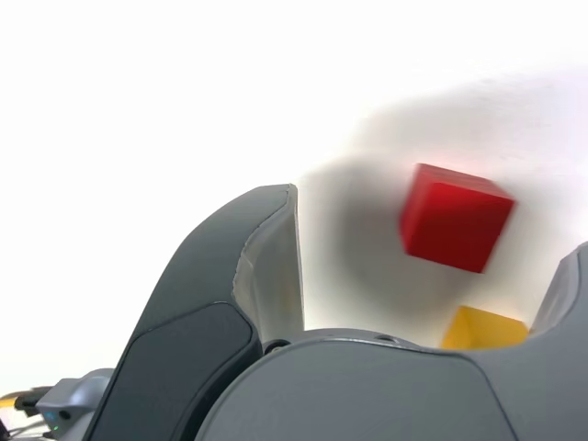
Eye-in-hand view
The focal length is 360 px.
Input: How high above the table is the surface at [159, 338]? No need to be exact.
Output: It's 158 mm up.
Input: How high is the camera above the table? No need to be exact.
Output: The camera is at 208 mm.
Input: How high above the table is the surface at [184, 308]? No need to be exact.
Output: Its height is 151 mm.
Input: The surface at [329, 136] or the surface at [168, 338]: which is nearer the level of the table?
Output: It's the surface at [329, 136].
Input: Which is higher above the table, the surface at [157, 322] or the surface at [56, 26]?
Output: The surface at [157, 322] is higher.
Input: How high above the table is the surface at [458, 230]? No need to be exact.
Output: It's 41 mm up.
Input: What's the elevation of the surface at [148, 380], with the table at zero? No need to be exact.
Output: It's 166 mm up.
